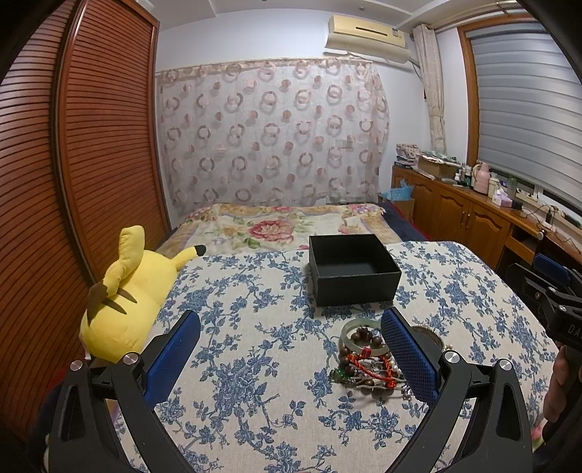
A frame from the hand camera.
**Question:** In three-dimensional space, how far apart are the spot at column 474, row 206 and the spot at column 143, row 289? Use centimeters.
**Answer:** 182.9 centimeters

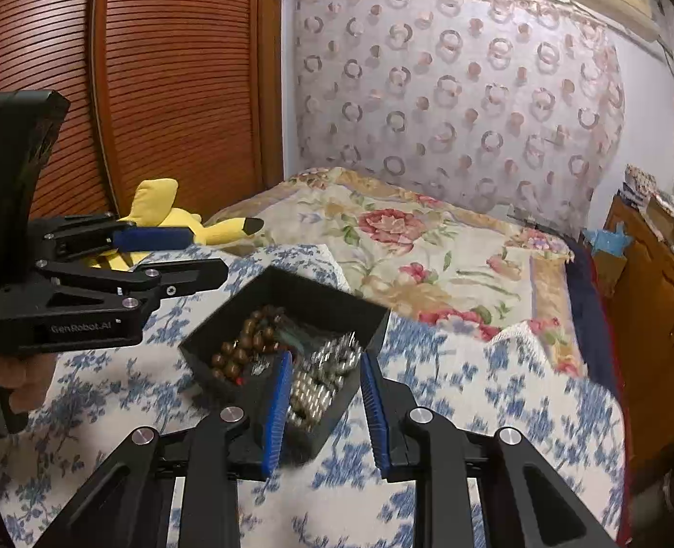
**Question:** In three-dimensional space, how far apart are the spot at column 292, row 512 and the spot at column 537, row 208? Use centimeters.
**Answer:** 210.8 centimeters

